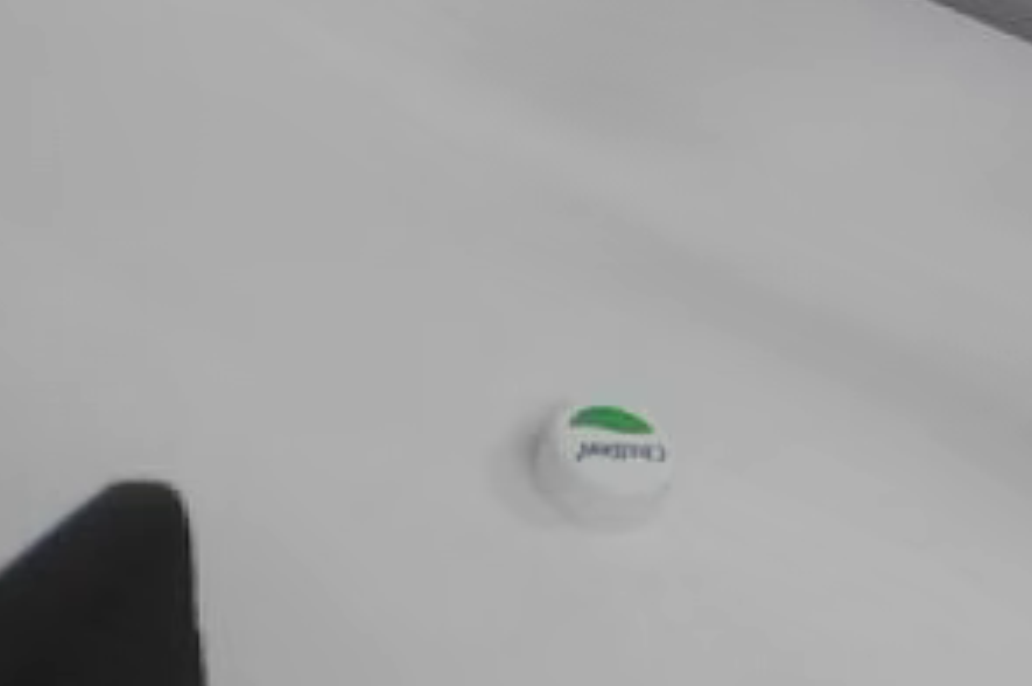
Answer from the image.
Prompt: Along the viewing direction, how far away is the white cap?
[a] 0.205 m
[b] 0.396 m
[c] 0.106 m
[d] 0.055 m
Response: b

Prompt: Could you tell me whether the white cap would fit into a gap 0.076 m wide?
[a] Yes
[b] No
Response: a

